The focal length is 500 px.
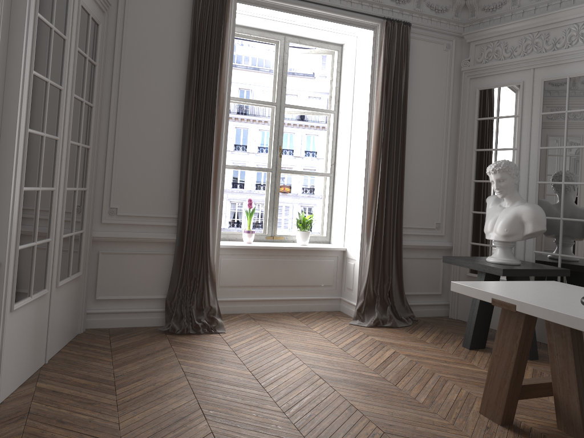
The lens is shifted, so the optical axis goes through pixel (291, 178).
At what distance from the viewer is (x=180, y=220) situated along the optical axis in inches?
175

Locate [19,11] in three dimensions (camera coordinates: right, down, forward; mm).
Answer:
(-1446, -881, 2670)

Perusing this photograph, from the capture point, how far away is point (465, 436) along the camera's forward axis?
2.72m

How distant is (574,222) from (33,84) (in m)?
4.48

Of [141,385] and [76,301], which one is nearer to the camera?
[141,385]

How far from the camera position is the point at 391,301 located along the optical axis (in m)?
5.12

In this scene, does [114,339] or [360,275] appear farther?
[360,275]

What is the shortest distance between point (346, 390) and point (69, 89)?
2746mm

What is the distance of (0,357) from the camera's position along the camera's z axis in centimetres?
266

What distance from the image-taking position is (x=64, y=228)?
3573mm

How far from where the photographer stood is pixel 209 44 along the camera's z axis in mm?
4554

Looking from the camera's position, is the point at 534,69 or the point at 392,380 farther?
the point at 534,69

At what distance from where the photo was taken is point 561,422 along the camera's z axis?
2.87 metres

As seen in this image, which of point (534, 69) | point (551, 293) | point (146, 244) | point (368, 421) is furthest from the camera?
point (534, 69)

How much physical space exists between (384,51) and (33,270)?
3.82m

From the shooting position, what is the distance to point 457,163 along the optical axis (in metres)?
5.56

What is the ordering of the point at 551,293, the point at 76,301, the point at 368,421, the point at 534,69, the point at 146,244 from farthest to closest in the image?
the point at 534,69 > the point at 146,244 > the point at 76,301 > the point at 551,293 > the point at 368,421

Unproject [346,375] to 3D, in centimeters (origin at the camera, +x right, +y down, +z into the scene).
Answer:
(38, 138, 352)

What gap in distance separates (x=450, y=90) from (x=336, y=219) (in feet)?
6.34

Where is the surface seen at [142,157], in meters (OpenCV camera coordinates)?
(-1.31, -0.18, 4.43)

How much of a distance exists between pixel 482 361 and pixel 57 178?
3.48m

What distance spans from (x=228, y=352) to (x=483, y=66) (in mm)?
3885

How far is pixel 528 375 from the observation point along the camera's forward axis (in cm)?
377
